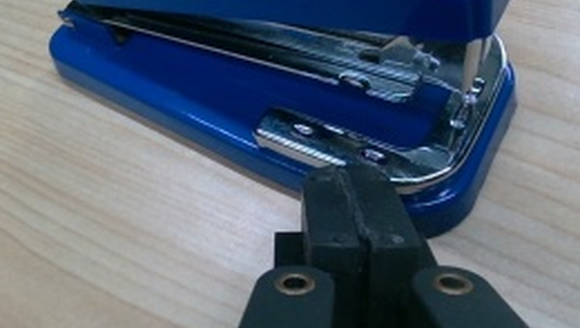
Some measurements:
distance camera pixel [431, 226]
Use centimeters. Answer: Estimated at 11 cm.
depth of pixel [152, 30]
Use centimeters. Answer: Estimated at 14 cm.
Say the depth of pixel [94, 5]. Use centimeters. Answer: It's about 15 cm away.
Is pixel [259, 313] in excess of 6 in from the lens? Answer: no
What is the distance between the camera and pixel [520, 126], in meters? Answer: I'd estimate 0.12 m.
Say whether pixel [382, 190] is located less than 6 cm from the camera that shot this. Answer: no
